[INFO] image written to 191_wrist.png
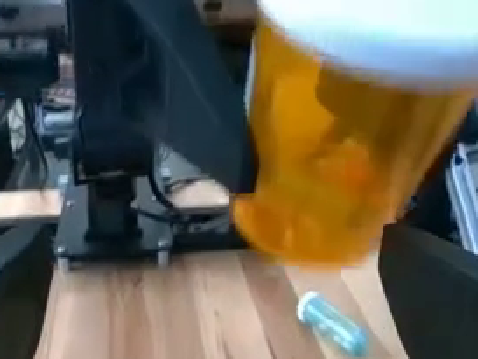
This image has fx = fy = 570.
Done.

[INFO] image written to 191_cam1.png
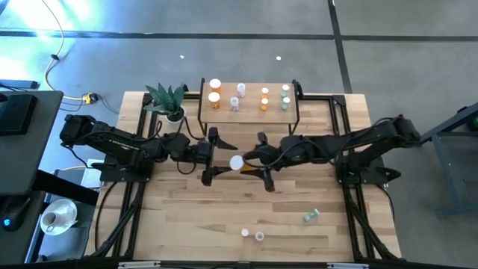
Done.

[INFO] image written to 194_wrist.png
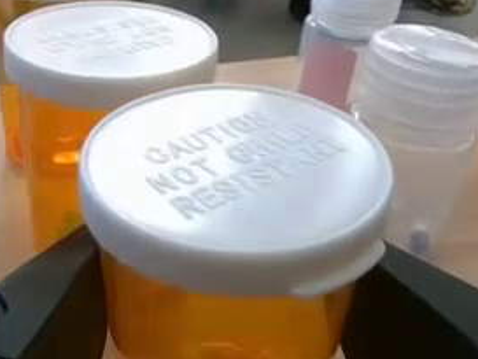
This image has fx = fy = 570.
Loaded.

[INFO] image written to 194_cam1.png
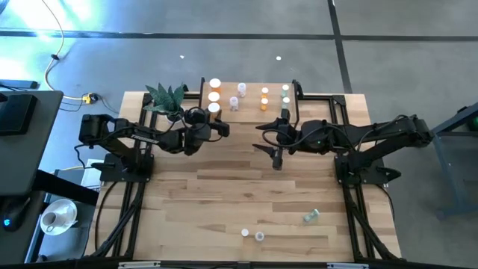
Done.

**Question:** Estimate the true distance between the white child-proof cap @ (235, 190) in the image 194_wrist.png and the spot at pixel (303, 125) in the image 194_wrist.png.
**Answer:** around 1.9 centimetres

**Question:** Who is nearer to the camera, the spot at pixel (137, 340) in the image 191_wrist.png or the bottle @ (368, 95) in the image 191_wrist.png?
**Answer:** the bottle @ (368, 95) in the image 191_wrist.png

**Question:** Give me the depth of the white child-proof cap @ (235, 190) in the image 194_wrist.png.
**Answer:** around 7.8 centimetres

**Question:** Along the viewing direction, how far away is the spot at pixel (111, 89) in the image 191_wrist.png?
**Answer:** around 16.0 centimetres

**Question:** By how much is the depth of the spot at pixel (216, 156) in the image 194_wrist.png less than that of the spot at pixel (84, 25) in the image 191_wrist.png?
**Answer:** 6.9 centimetres

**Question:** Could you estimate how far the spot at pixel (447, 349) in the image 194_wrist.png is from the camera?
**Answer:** around 7.3 centimetres

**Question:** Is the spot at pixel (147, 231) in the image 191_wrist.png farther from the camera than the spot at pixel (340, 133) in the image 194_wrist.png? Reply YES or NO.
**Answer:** YES

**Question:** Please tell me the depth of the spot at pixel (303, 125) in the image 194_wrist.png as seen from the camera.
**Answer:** around 9.1 centimetres

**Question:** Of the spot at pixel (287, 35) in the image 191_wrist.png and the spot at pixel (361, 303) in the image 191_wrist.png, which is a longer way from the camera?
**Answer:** the spot at pixel (361, 303) in the image 191_wrist.png

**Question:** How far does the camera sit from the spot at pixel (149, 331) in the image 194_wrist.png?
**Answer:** around 8.2 centimetres

